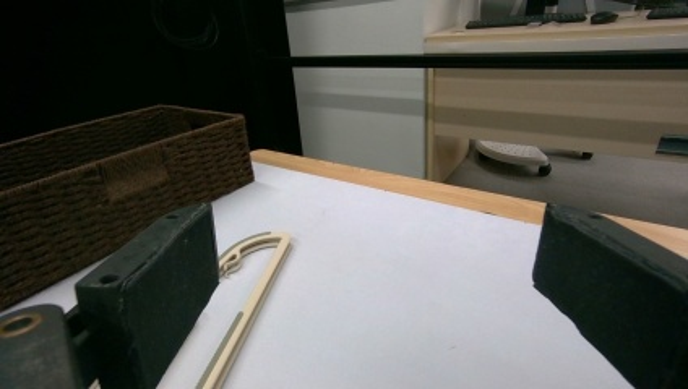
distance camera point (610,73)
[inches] Approximately 44 inches
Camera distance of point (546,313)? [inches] Approximately 12 inches
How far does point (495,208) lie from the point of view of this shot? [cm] Approximately 50 centimetres
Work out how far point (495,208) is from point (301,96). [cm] Approximately 146 centimetres
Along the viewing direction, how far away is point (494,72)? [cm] Approximately 132 centimetres
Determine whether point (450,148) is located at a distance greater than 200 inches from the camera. No
